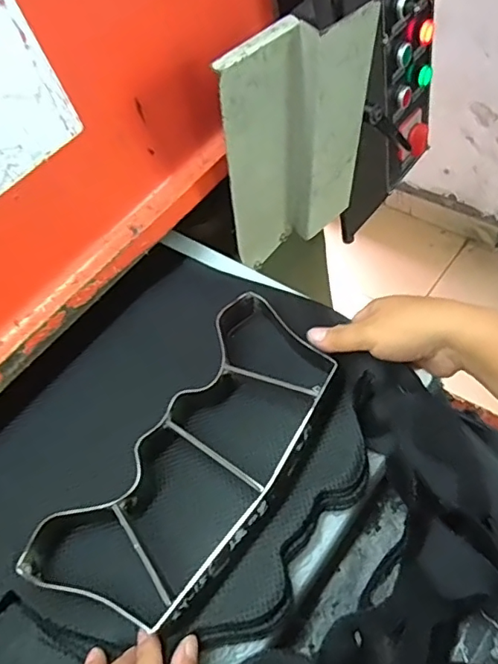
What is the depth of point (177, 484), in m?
0.414
